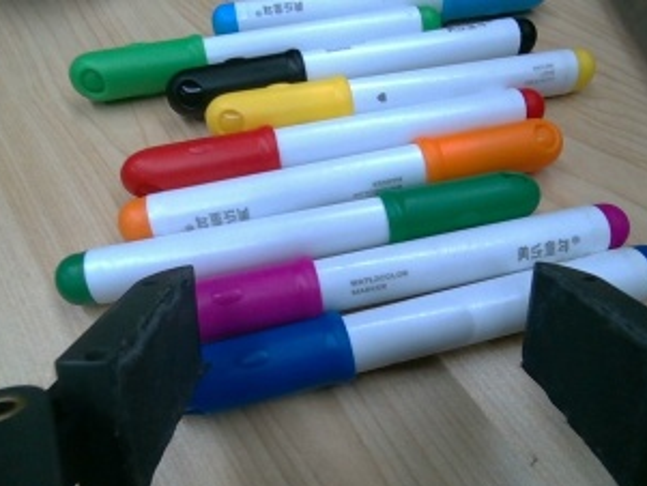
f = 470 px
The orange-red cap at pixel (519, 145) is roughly 13mm across.
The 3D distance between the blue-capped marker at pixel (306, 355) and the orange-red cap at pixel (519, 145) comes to 91mm.
